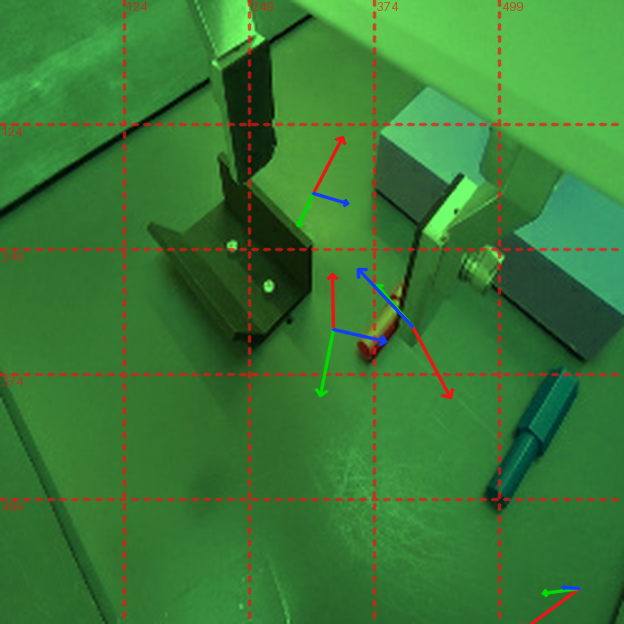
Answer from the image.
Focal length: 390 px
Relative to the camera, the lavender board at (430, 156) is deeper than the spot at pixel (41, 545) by 11.1 cm.
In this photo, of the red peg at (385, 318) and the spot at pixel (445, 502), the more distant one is the red peg at (385, 318).
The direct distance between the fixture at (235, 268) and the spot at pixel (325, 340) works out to 9.7 cm.
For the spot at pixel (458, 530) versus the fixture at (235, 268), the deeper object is the fixture at (235, 268).
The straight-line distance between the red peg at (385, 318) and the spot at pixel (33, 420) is 28.4 cm.
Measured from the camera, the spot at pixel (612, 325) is 29.5 cm away.
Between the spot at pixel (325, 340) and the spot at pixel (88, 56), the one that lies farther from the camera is the spot at pixel (88, 56).
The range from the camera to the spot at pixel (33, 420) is 29.5 cm.
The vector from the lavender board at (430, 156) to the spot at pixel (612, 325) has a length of 17.6 cm.
